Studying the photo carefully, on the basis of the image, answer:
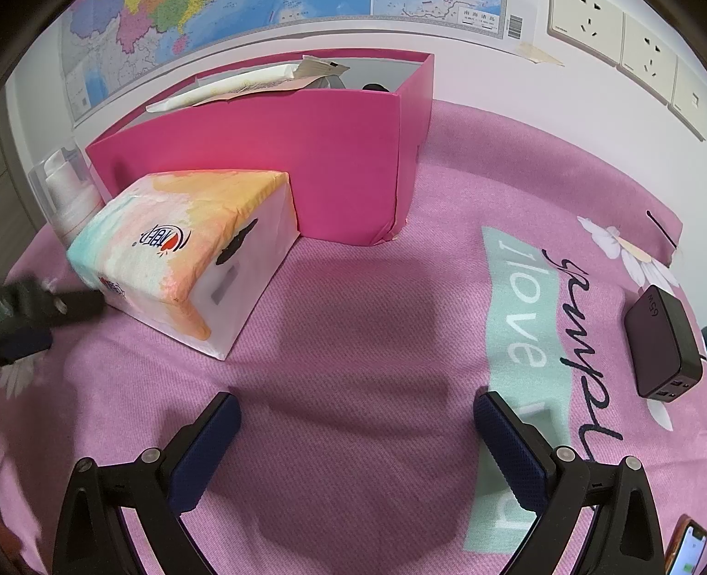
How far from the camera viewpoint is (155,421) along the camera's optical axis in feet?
0.313

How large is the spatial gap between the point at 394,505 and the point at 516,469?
44 mm

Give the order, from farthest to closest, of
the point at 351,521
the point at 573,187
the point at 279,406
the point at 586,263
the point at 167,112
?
the point at 573,187 > the point at 586,263 > the point at 167,112 > the point at 279,406 > the point at 351,521

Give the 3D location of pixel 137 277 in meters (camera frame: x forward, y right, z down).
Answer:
(0.084, -0.081, -0.006)

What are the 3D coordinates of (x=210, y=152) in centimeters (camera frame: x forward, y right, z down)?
(12.9, -7.8, -7.5)

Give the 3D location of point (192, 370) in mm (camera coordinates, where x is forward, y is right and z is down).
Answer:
(113, -76, 37)

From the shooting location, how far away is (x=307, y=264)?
0.157 metres

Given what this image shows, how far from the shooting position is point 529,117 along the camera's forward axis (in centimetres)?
21.5

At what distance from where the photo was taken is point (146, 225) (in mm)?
100

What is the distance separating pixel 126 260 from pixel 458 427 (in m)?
0.151

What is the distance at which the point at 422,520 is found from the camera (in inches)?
2.87

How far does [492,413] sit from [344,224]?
0.118 metres

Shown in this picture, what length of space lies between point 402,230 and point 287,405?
125mm

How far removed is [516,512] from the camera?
69 mm

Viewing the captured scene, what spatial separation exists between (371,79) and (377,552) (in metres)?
0.325

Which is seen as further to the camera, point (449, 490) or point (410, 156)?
point (410, 156)

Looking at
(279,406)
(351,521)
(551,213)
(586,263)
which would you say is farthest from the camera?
(551,213)

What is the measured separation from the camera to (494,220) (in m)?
0.189

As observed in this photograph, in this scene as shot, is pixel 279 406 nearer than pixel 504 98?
Yes

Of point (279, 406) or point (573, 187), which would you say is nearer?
point (279, 406)

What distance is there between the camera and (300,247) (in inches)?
6.52

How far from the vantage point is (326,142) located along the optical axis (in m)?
0.113

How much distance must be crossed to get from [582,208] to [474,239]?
0.201 m
